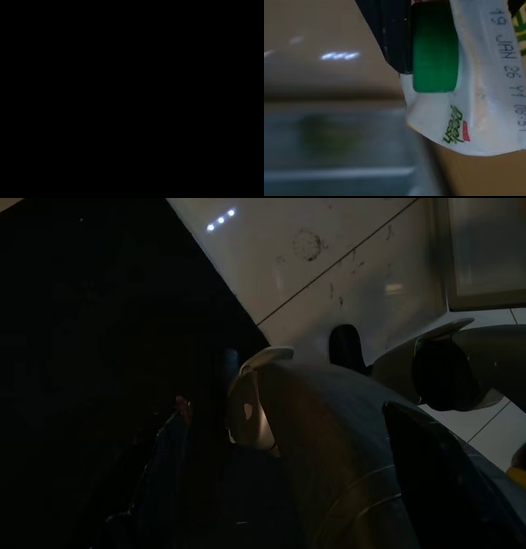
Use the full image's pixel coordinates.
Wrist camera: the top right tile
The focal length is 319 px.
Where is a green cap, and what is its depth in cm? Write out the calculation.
Position in the image: (434, 49)
Edge pixels: (413, 47), (458, 46)
Span in pixels = √((458 − 413)² + (47 − 46)²) = 45 px
Physical span ≈ 1.1 cm
Distance from the camera = focal length × physical span / span in pixels = 319 × 1.1 / 45 = 7.8 cm
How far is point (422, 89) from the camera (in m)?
0.083
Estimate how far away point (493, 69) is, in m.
0.073
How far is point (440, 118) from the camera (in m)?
0.102
